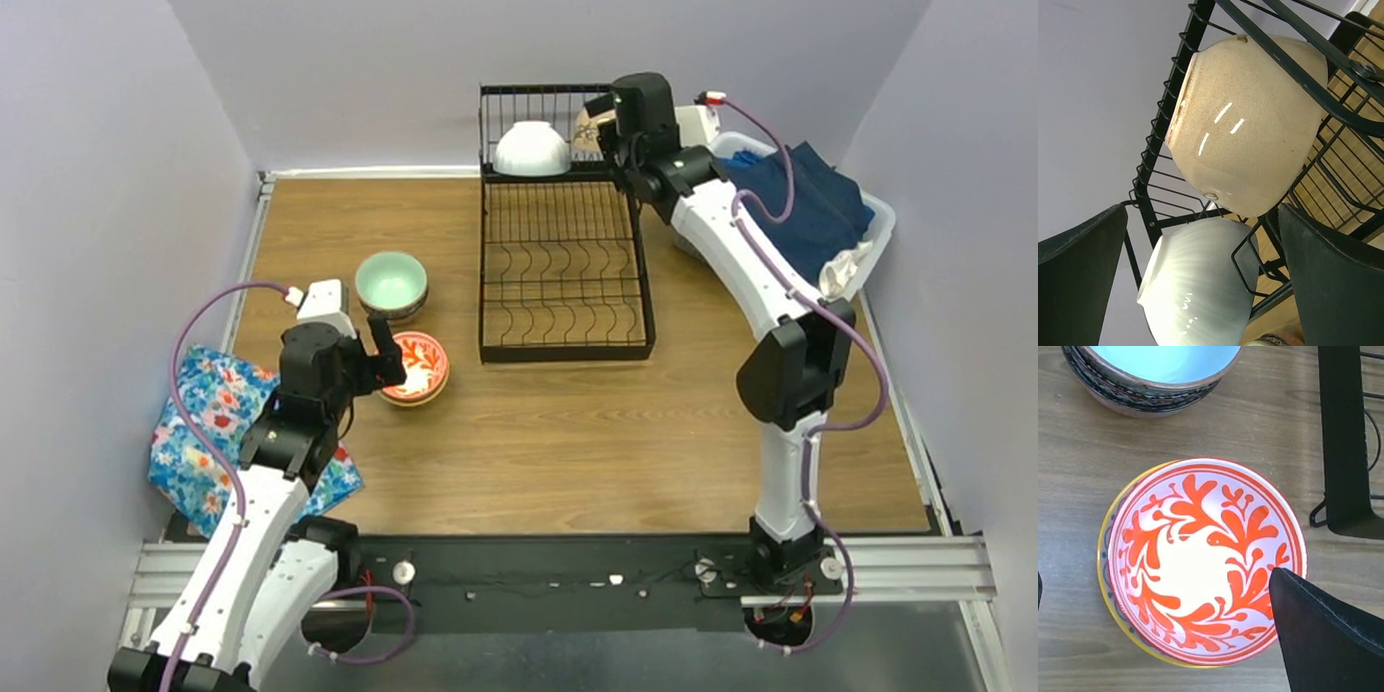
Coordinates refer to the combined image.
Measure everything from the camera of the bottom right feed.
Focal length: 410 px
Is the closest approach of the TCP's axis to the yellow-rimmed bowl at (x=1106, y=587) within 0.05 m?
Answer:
no
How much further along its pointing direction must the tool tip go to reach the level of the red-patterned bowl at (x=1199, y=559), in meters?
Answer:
approximately 0.075 m
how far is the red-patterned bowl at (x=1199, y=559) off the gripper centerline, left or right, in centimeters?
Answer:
2.5 cm to the right
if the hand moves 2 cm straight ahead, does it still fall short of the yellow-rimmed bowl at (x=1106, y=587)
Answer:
yes
